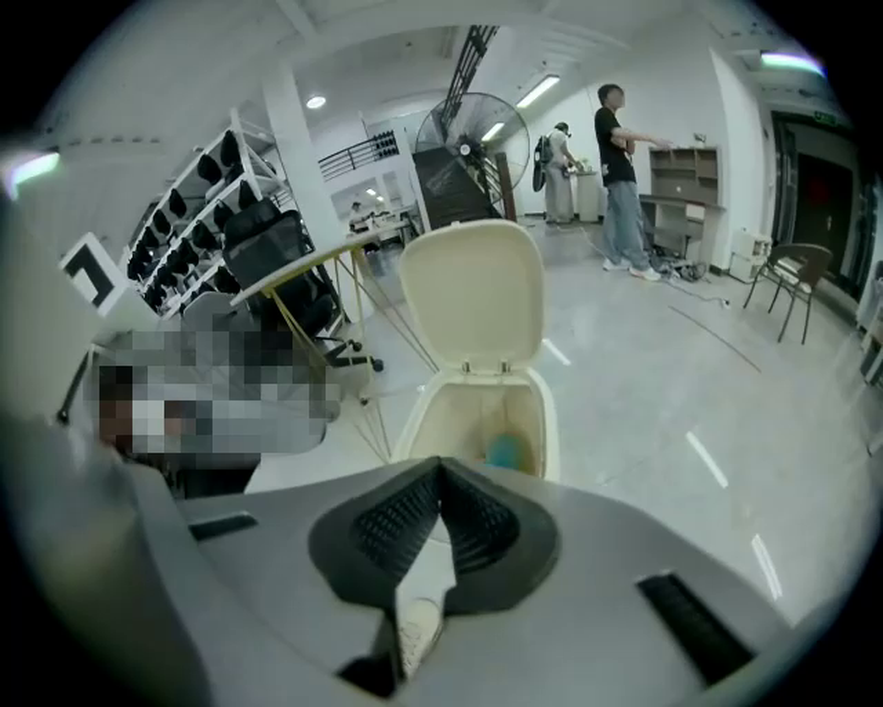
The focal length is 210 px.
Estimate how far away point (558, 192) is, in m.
2.447
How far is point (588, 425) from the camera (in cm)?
61.3
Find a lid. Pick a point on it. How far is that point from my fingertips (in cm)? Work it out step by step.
Where the fingertips would meet: pixel (432, 453), depth ≈ 10.7 cm
Lid: pixel (471, 278), depth ≈ 25.7 cm
Ahead = object depth - fingertip depth = 25.7 - 10.7 = 15.0 cm
Right of the fingertips ≈ 4.0 cm
Down from the fingertips ≈ -15.2 cm
Distance = √(ahead² + right² + down²) = √(15.0² + 4.0² + (-15.2)²) = 21.7 cm
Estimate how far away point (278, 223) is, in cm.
85.4
